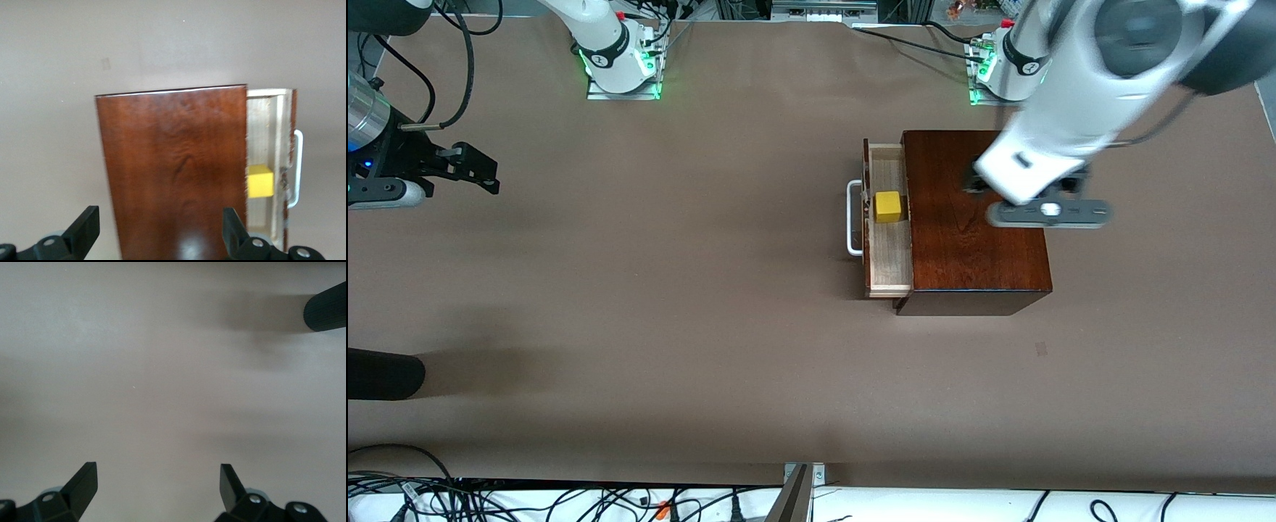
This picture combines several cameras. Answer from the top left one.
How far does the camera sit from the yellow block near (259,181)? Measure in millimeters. 409
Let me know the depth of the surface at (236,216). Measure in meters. 0.132
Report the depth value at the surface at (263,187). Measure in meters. 0.411
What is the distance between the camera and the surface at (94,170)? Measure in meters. 0.628
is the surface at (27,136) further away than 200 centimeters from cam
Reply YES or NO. NO
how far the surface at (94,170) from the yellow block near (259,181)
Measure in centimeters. 46.2
